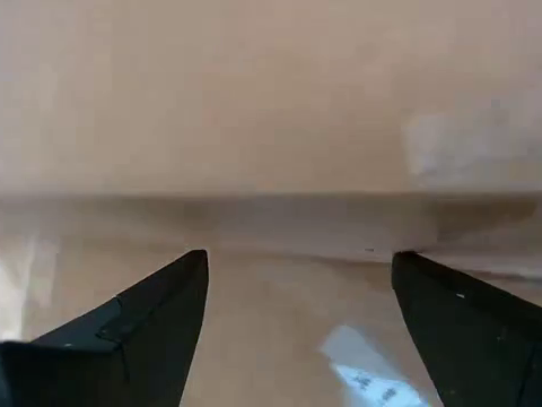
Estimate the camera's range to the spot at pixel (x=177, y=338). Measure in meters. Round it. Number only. 0.08
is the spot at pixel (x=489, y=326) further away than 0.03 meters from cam Yes.
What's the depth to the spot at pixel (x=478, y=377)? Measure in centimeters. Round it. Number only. 7
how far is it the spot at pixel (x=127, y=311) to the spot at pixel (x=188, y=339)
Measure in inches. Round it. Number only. 1
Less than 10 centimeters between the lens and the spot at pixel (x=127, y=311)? Yes.
